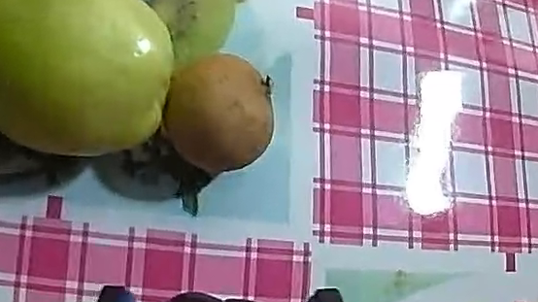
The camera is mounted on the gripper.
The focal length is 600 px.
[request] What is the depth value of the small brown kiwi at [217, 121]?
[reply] 12.5 centimeters
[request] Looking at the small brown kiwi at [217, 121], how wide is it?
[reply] 2.4 centimeters
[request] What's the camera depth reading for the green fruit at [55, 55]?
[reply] 10.9 centimeters
